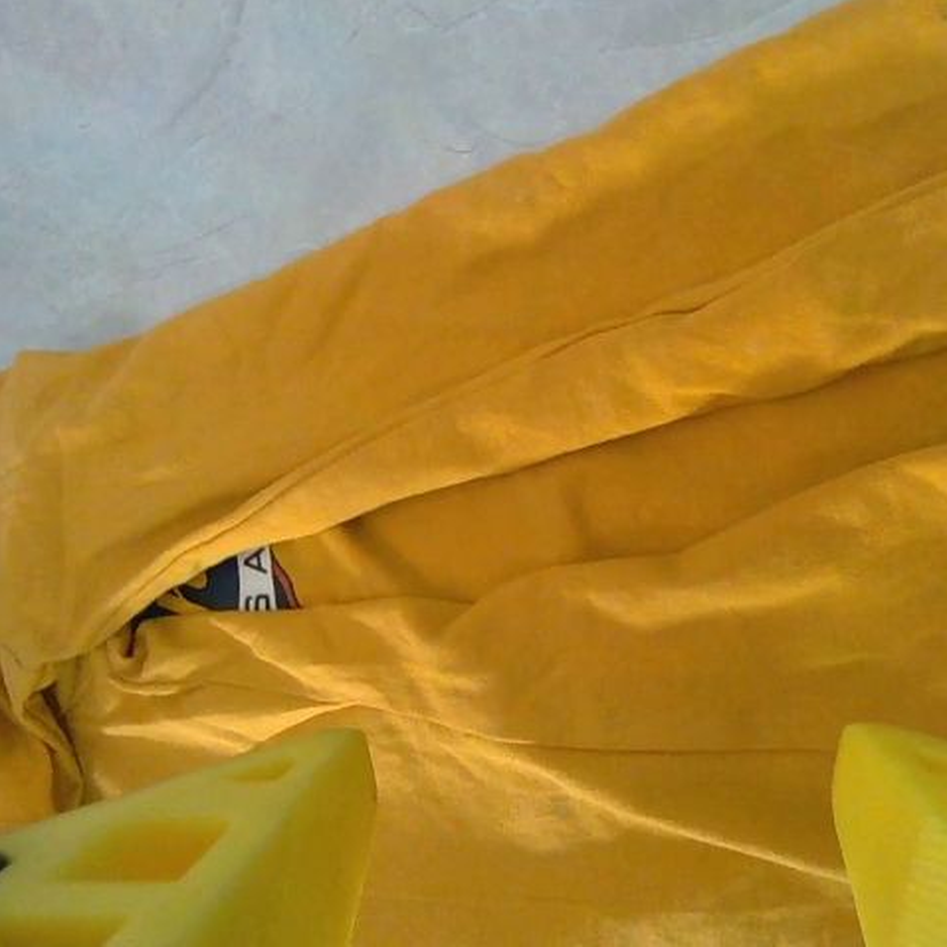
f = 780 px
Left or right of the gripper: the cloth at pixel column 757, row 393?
Right for the cloth at pixel column 757, row 393.
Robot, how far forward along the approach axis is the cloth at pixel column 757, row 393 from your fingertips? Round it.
About 11 cm, forward only.
